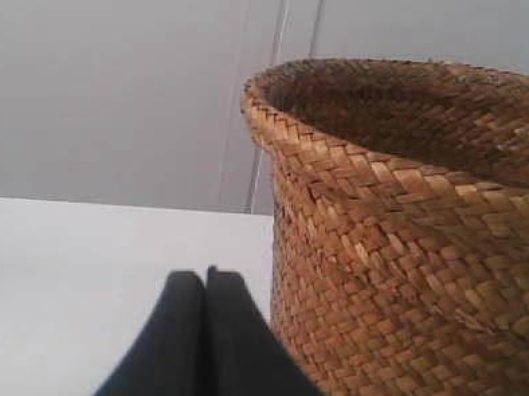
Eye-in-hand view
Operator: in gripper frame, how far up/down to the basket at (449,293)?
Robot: 2.6 inches down
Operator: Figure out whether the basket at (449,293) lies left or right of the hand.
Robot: right
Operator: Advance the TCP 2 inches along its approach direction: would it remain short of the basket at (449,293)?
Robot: yep
